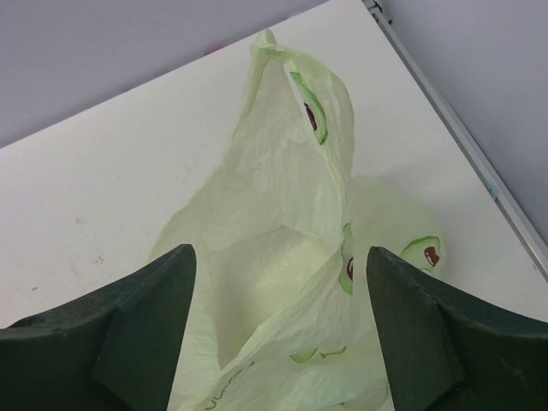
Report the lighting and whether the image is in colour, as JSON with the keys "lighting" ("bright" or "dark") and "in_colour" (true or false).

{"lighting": "bright", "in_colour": true}

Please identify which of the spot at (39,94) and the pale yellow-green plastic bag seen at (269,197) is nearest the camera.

pale yellow-green plastic bag seen at (269,197)

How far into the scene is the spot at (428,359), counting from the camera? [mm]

85

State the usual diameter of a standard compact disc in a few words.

about 12 centimetres

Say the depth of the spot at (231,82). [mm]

701

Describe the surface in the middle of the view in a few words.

a plain white flat surface

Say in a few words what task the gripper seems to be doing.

reaching for a crumpled plastic bag

